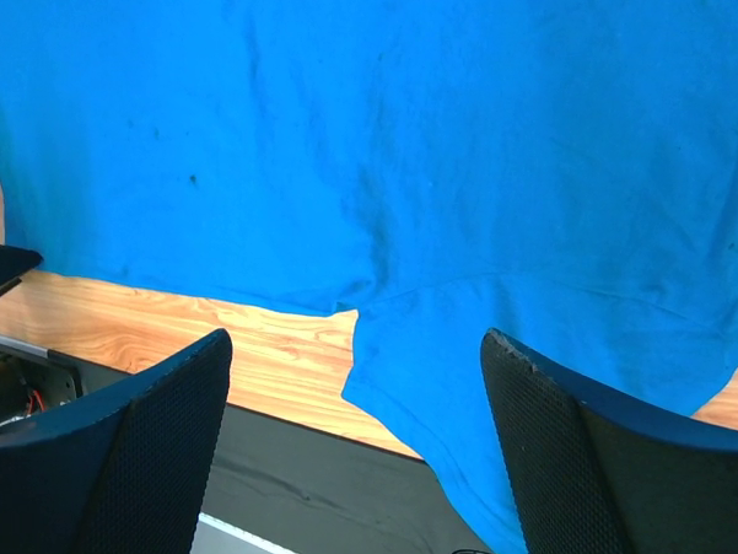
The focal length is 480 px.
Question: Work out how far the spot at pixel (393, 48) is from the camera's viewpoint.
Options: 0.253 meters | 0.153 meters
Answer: 0.253 meters

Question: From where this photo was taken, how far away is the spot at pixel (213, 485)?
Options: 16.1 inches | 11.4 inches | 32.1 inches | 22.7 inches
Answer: 16.1 inches

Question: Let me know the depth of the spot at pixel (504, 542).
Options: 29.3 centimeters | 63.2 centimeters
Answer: 29.3 centimeters

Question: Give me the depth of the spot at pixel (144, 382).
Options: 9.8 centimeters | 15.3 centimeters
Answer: 9.8 centimeters

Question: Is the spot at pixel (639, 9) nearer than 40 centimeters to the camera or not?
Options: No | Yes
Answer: Yes

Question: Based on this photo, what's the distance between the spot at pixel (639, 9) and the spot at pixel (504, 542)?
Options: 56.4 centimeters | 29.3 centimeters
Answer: 29.3 centimeters

